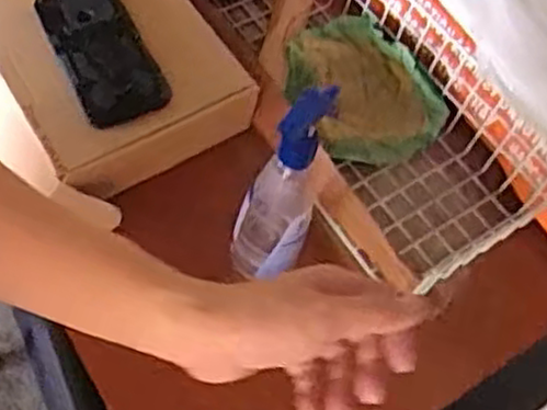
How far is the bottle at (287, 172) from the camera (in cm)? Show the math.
Edges: (314, 88), (254, 279)
Actual size: about 15.9 cm
Size in the image = sqrt((314 - 254)^2 + (279 - 88)^2) = 200 px
Focal length: about 790 px
Distance from the camera = focal length * actual size / size in the image = 790 * 15.9 / 200 = 62.8 cm
